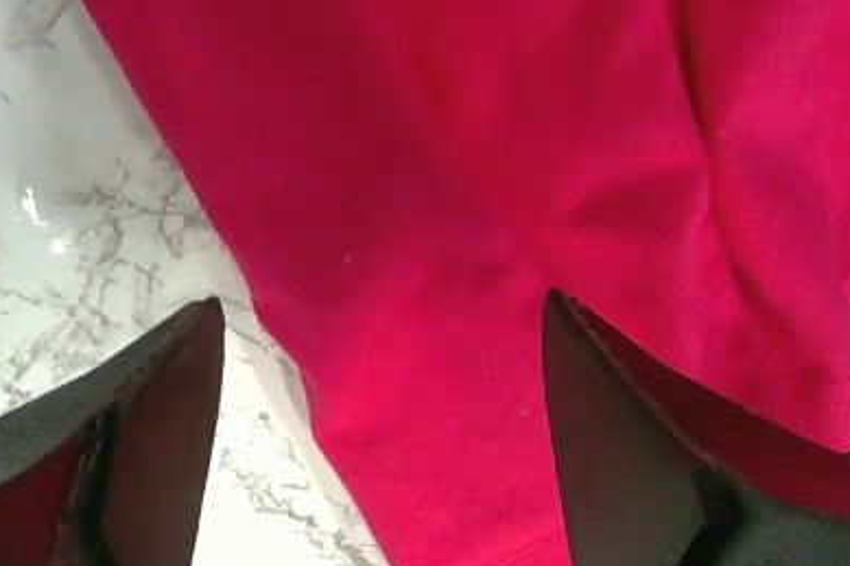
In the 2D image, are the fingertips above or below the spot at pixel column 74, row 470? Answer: In the 2D image, the fingertips are above the spot at pixel column 74, row 470.
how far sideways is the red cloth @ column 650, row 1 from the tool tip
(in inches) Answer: Taken left-right from the claw, the red cloth is located 2.0 inches to the right.
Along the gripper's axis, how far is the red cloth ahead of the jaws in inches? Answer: The forward distance from the fingertips along the tool axis to the red cloth is 2.0 inches.
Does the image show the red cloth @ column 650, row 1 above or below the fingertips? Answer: In the image, the red cloth @ column 650, row 1 is above the fingertips.
